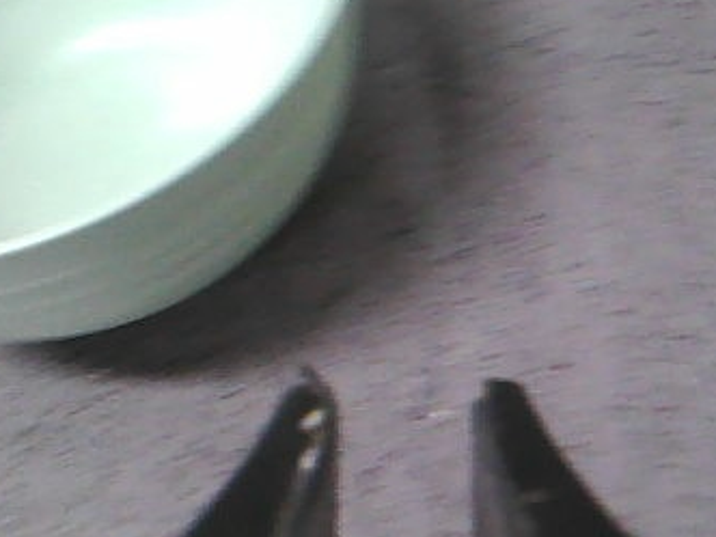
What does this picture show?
A pale green bowl sits on a greyish wood-grained surface, with two dark gripper fingers reaching in from the bottom edge.

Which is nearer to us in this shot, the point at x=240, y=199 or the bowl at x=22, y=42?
The point at x=240, y=199.

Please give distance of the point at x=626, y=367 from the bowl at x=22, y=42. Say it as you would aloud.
Twenty-four centimetres.

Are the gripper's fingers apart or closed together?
Apart

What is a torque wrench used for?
It tightens nuts and bolts to a chosen amount of turning force.

